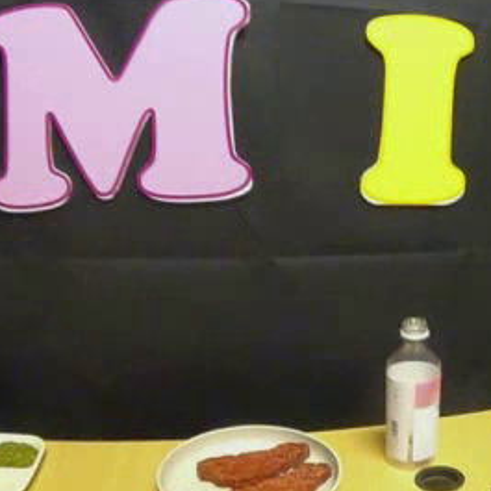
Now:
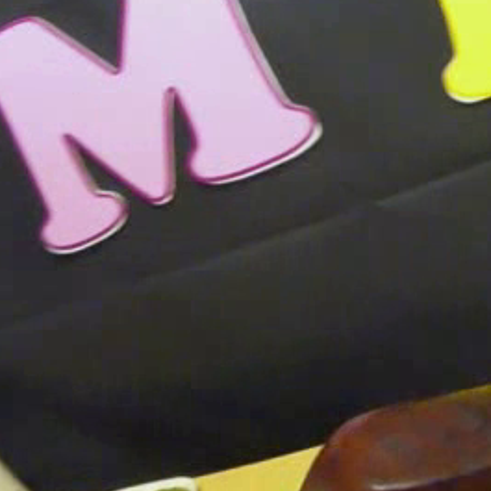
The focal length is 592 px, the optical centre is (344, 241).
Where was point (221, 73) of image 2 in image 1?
[195, 112]
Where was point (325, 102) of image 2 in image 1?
[263, 165]
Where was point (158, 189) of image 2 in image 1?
[105, 187]
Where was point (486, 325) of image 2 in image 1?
[328, 381]
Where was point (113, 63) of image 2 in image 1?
[114, 71]
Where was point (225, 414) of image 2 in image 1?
[75, 394]
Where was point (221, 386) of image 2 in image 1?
[82, 369]
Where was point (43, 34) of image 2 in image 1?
[69, 23]
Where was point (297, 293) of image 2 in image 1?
[177, 309]
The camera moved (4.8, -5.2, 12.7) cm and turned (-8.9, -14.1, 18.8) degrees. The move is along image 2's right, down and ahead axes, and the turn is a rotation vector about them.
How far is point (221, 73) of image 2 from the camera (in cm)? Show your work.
Match in image 1: (195, 112)
Lens distortion: too large to triangulate
Depth by eye ≈ 62.1 cm
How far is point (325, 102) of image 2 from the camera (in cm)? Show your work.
Match in image 1: (263, 165)
Lens distortion: too large to triangulate
Depth by eye ≈ 64.7 cm
